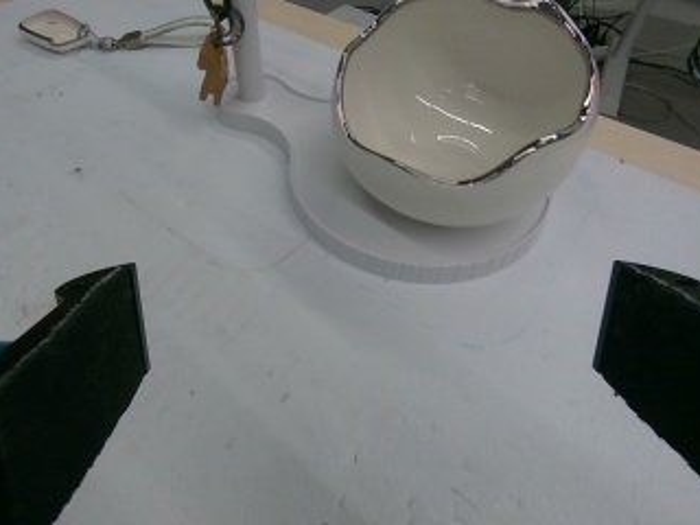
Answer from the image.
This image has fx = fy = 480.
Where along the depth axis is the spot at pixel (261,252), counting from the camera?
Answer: 10.9 inches.
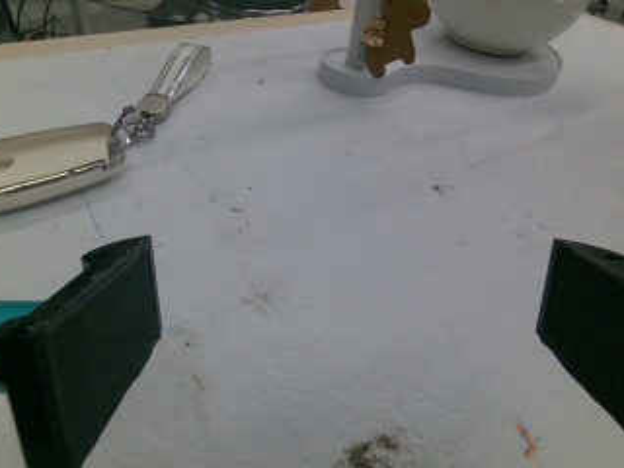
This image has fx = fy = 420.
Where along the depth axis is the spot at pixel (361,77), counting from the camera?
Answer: 12.1 inches.
